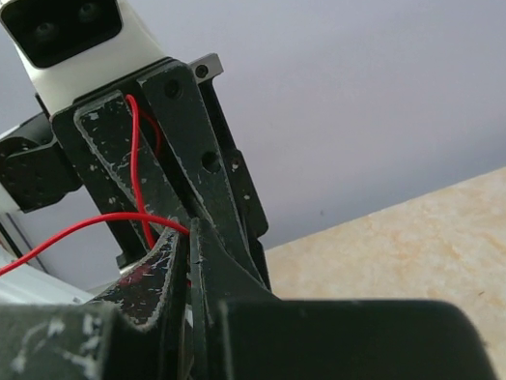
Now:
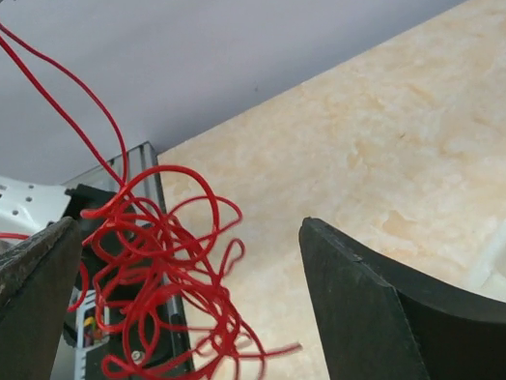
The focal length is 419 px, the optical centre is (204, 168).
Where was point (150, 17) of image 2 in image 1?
hidden
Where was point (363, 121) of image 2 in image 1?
[436, 268]
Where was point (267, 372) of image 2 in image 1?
out of view
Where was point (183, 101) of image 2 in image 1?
hidden
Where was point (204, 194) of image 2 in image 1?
hidden
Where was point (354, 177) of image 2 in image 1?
hidden
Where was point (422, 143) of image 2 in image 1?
[504, 306]
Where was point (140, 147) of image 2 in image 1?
hidden
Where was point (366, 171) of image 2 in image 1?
hidden
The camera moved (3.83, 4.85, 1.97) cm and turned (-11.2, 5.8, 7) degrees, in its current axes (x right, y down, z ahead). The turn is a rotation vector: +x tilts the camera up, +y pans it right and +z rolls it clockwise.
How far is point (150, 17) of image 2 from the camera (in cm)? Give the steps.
In image 1: hidden, so can't triangulate
Estimated depth ≈ 62.5 cm
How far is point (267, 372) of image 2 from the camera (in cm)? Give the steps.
In image 1: out of view, so can't triangulate
Estimated depth ≈ 37.5 cm
